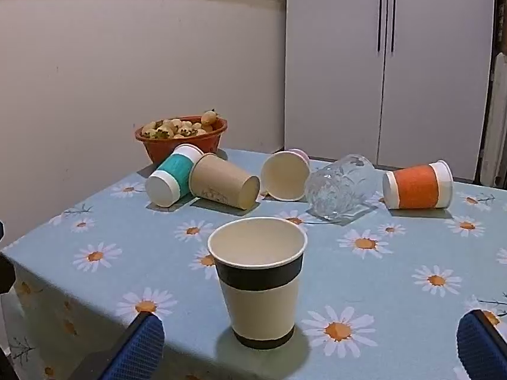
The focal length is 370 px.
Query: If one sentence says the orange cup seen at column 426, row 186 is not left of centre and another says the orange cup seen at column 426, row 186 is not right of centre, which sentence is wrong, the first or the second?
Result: The second
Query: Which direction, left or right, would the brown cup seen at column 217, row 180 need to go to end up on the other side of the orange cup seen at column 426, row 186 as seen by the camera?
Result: Right
